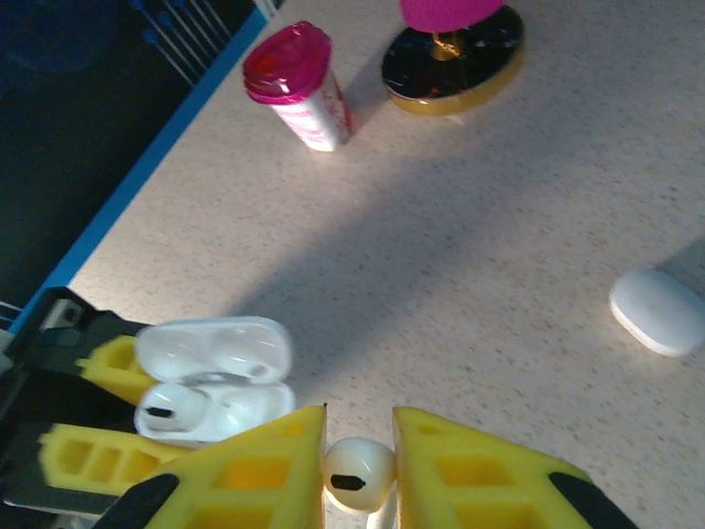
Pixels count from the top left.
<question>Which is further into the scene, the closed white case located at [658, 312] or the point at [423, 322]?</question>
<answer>the point at [423, 322]</answer>
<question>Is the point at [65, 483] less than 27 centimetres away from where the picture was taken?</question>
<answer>yes</answer>
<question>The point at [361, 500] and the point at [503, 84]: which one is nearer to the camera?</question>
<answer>the point at [361, 500]</answer>
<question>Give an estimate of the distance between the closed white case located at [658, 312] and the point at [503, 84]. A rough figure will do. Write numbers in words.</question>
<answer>twenty-seven centimetres</answer>
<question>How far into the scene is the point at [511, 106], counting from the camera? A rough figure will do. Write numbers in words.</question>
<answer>forty-two centimetres</answer>
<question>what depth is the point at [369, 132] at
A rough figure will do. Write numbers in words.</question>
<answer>forty-eight centimetres</answer>
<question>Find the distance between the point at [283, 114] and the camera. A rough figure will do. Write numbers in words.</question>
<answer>forty-five centimetres</answer>
